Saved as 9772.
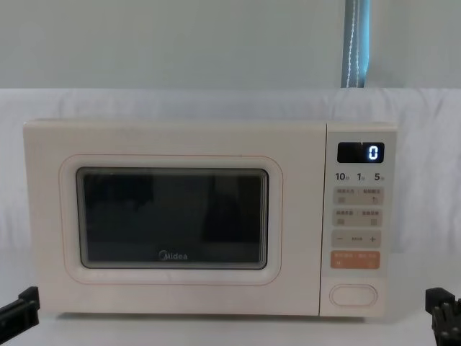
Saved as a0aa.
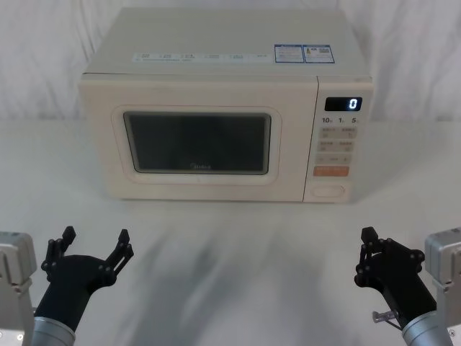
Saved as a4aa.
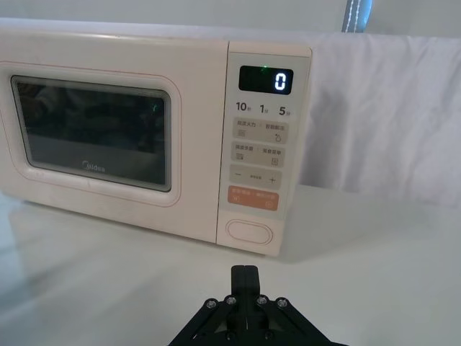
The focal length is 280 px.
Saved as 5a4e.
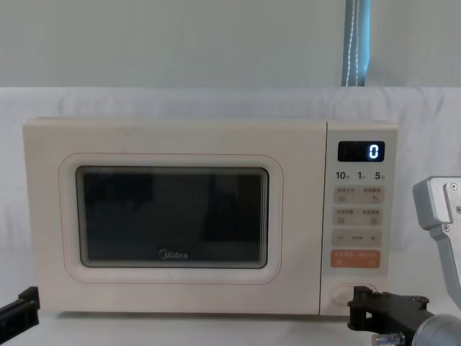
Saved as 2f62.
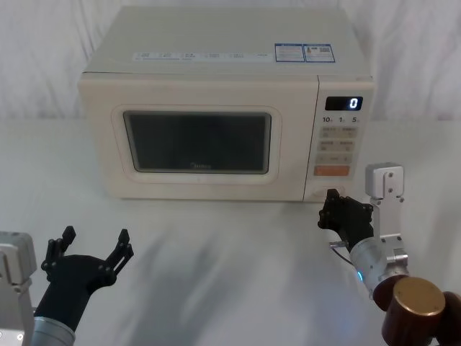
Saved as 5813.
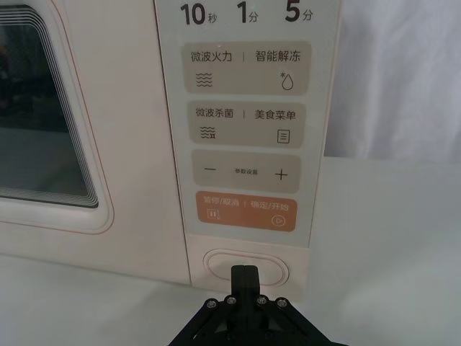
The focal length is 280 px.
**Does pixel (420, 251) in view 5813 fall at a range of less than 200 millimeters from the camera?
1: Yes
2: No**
2

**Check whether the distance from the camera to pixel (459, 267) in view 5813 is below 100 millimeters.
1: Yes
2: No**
2

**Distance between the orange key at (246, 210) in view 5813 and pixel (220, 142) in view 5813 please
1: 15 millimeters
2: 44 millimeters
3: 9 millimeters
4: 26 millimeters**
2

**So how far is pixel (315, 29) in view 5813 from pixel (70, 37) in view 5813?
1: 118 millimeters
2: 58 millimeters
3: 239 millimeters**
1

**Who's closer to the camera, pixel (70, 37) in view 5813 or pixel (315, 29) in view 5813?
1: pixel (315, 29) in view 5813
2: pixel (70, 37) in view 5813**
1

